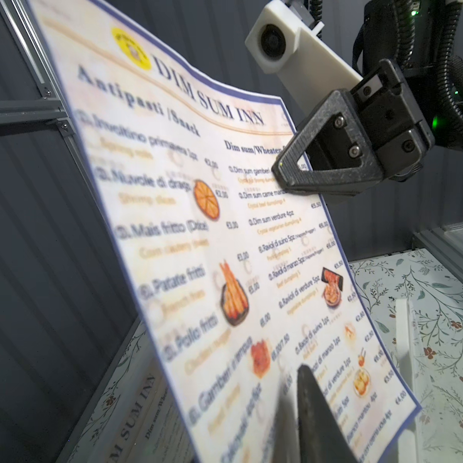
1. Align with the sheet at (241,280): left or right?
Left for the sheet at (241,280).
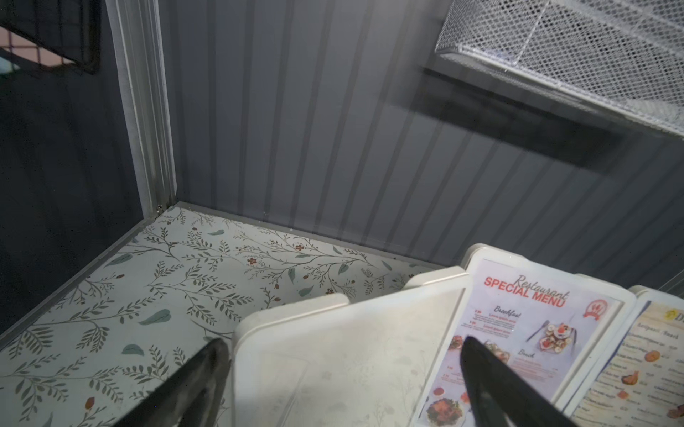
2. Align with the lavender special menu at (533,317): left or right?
Right for the lavender special menu at (533,317).
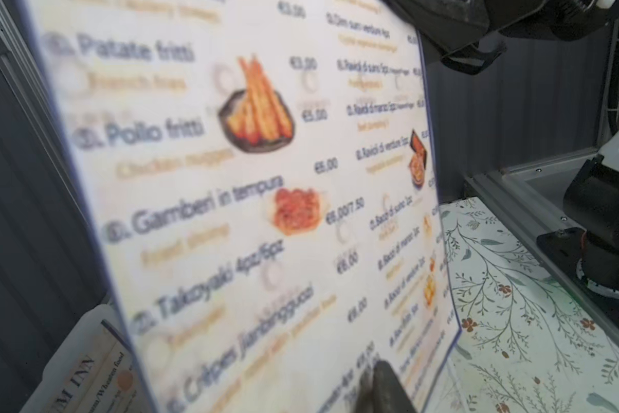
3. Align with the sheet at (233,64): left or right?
Left for the sheet at (233,64).
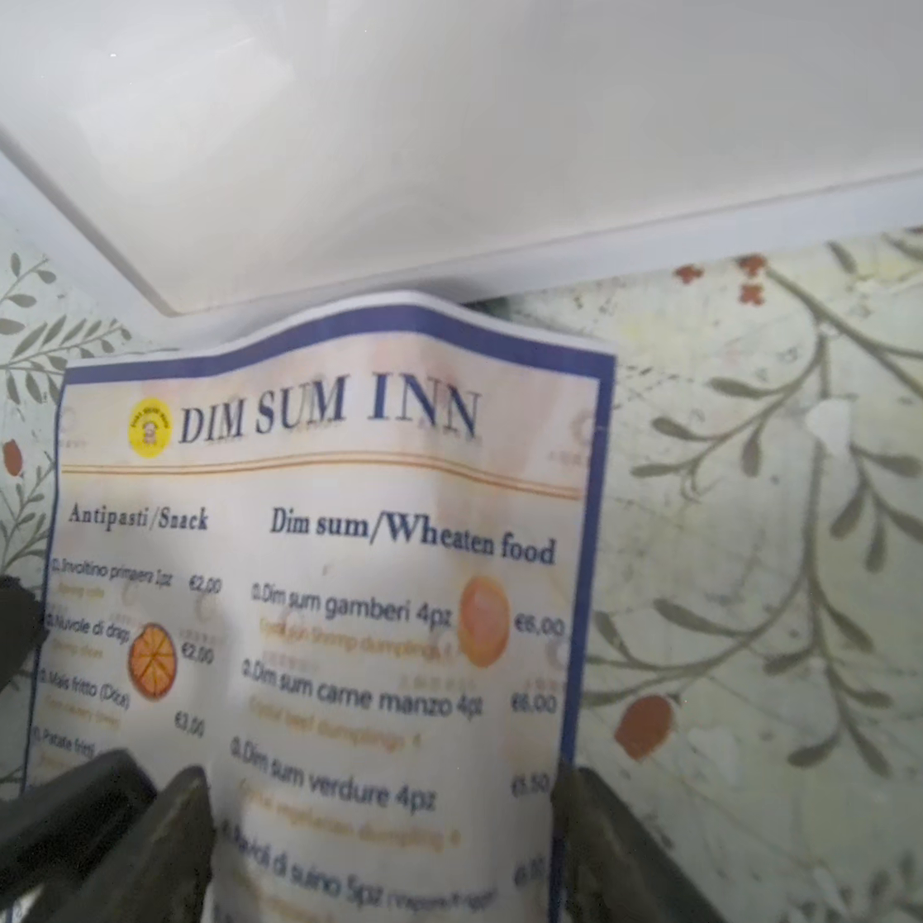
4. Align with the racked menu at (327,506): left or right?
Left for the racked menu at (327,506).
